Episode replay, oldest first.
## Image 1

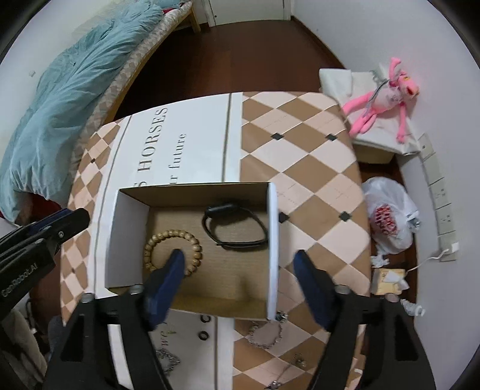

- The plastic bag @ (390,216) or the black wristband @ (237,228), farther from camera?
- the plastic bag
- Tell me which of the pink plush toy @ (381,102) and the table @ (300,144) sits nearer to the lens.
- the table
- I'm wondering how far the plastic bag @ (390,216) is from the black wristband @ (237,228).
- 20.0 inches
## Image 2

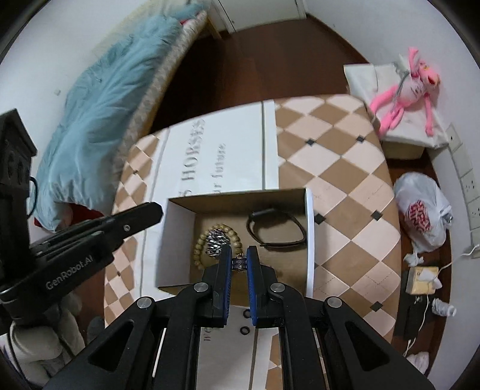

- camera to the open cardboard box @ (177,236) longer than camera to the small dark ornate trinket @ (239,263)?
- yep
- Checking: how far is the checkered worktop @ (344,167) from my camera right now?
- 9.0 inches
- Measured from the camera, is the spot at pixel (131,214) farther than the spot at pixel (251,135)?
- nope
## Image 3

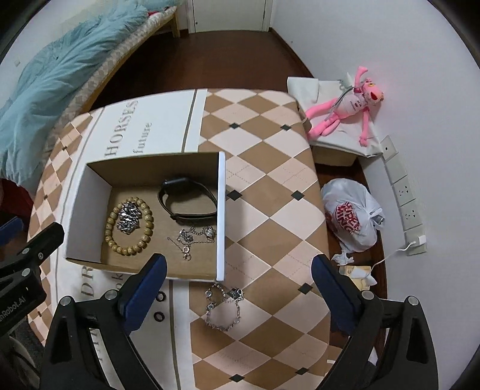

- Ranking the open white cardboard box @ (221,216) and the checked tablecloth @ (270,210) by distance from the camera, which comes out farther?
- the checked tablecloth
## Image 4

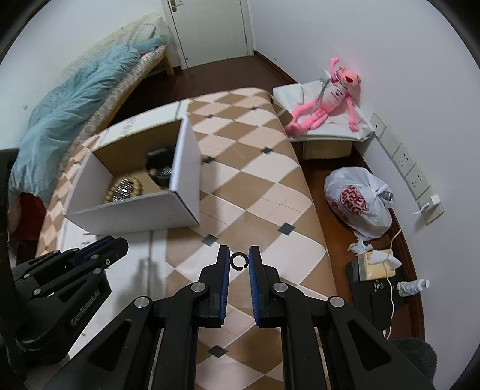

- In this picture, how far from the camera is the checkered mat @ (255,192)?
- 8.7 inches
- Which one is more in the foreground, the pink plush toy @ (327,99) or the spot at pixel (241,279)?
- the spot at pixel (241,279)
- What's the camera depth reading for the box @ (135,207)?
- 6.4 inches
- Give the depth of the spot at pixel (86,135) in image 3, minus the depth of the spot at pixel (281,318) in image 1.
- 3.4 inches
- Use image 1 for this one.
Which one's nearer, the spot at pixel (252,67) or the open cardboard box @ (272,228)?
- the open cardboard box @ (272,228)
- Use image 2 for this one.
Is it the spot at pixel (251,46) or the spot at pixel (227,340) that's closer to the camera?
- the spot at pixel (227,340)
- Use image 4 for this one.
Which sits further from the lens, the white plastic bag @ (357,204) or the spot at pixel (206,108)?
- the white plastic bag @ (357,204)
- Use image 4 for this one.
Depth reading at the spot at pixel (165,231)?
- 8.3 inches
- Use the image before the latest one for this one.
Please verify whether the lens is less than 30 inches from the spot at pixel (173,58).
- nope
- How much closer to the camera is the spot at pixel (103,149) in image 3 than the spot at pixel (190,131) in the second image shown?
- 4.1 inches
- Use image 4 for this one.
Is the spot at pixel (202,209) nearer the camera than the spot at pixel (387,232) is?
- yep
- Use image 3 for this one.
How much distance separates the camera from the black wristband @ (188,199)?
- 9.0 inches
